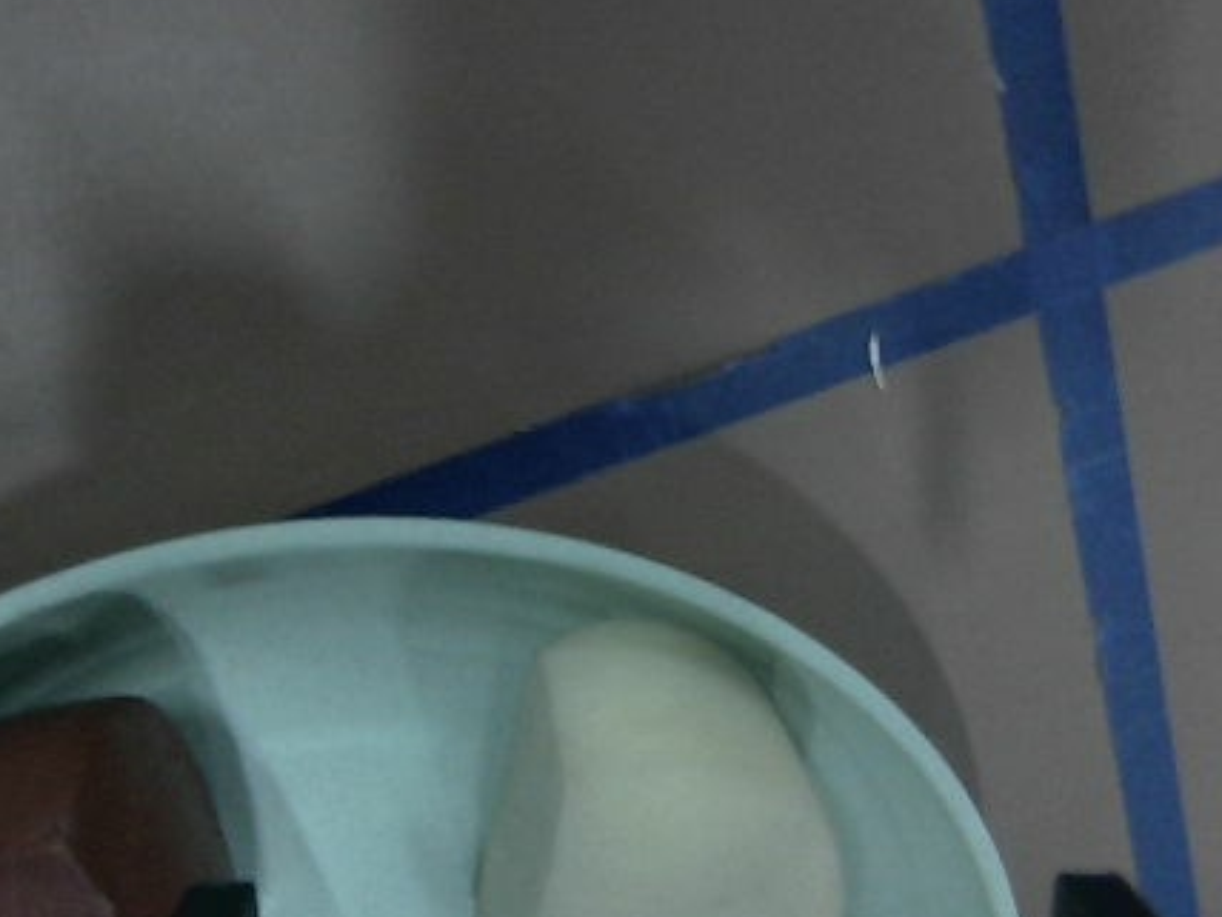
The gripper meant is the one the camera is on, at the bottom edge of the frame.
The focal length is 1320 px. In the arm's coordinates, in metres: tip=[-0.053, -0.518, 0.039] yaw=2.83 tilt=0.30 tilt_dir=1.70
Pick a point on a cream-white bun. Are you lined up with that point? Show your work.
Cream-white bun: pixel (655, 849)
Going straight down, the gripper lands at: (646, 913)
Error right in the image ≈ 0.001 m
Error up in the image ≈ 0.010 m
Image right, in the arm's axes = (cos(yaw), sin(yaw)) = (cos(2.83), sin(2.83)) = (-0.952, 0.307)
Image up, in the arm's axes = (-sin(yaw), cos(yaw)) = (-0.307, -0.952)
Move = error right × image right + error up × image up = 0.001 × (-0.952, 0.307) + 0.010 × (-0.307, -0.952) = (-0.004, -0.009) m
New position = tip + move = (-0.053, -0.518) + (-0.004, -0.009) = (-0.057, -0.527) m
Length of the move = √((-0.004)² + (-0.009)²) = 0.010 m
Lined up (within 0.02 m)? 0.010 < 0.02, so yes
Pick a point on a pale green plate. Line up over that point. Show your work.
Pale green plate: pixel (364, 638)
Going straight down, the gripper lands at: (646, 913)
Error right in the image ≈ -0.033 m
Error up in the image ≈ 0.021 m
Image right, in the arm's axes = (cos(yaw), sin(yaw)) = (cos(2.83), sin(2.83)) = (-0.952, 0.307)
Image up, in the arm's axes = (-sin(yaw), cos(yaw)) = (-0.307, -0.952)
Move = error right × image right + error up × image up = -0.033 × (-0.952, 0.307) + 0.021 × (-0.307, -0.952) = (0.025, -0.030) m
New position = tip + move = (-0.053, -0.518) + (0.025, -0.030) = (-0.028, -0.548) m
Length of the move = √(0.025² + (-0.030)²) = 0.039 m
Lined up before the move (within 0.02 m)? 0.039 ≥ 0.02, so no
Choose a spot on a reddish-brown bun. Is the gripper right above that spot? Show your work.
Reddish-brown bun: pixel (21, 892)
Going straight down, the gripper lands at: (646, 913)
Error right in the image ≈ -0.070 m
Error up in the image ≈ 0.013 m
Image right, in the arm's axes = (cos(yaw), sin(yaw)) = (cos(2.83), sin(2.83)) = (-0.952, 0.307)
Image up, in the arm's axes = (-sin(yaw), cos(yaw)) = (-0.307, -0.952)
Move = error right × image right + error up × image up = -0.070 × (-0.952, 0.307) + 0.013 × (-0.307, -0.952) = (0.063, -0.034) m
New position = tip + move = (-0.053, -0.518) + (0.063, -0.034) = (0.010, -0.552) m
Length of the move = √(0.063² + (-0.034)²) = 0.072 m
Lined up (within 0.02 m)? 0.072 ≥ 0.02, so no
